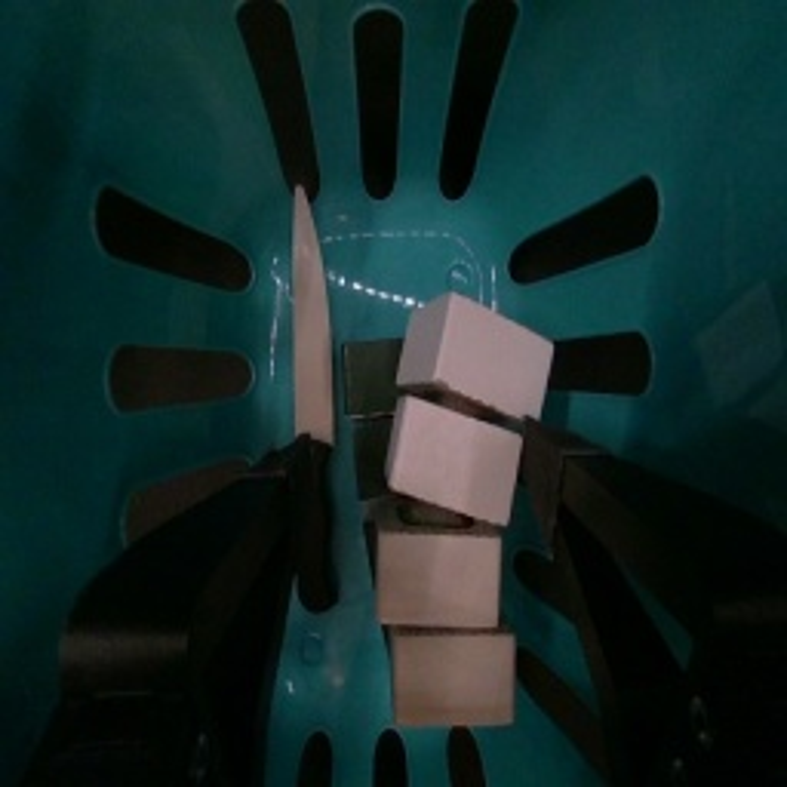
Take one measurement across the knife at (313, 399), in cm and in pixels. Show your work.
Actual size ≈ 1.3 cm
Endpoints: (296, 399), (330, 399)
Size in pixels = 330 − 296 = 34 px
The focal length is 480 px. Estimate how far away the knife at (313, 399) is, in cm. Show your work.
Distance = focal length × actual size / size in pixels = 480 × 1.3 / 34 = 18.4 cm
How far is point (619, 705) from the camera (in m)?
0.100
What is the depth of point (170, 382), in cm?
15.1
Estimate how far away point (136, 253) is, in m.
0.134
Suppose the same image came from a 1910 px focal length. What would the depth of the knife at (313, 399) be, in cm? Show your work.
Distance = focal length × actual size / size in pixels = 1910 × 1.3 / 34 = 73.0 cm
